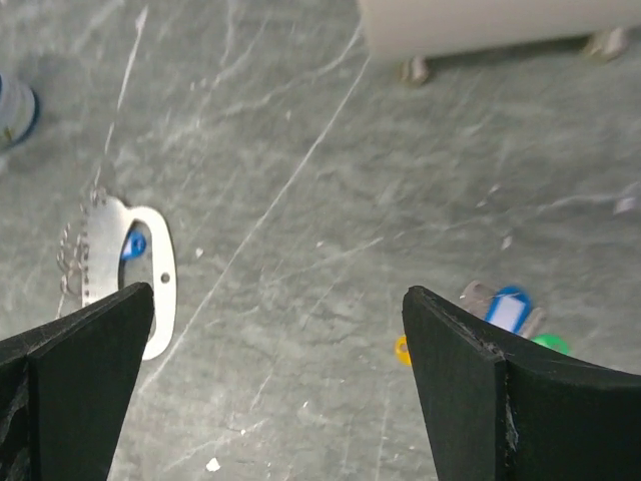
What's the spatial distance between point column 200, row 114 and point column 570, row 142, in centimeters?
about 28.0 cm

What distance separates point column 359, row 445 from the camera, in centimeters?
about 29.9 cm

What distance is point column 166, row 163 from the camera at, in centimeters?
about 36.0 cm

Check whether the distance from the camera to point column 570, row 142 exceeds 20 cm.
yes

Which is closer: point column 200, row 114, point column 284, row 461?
point column 284, row 461

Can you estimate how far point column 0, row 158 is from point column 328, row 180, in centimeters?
about 32.3 cm

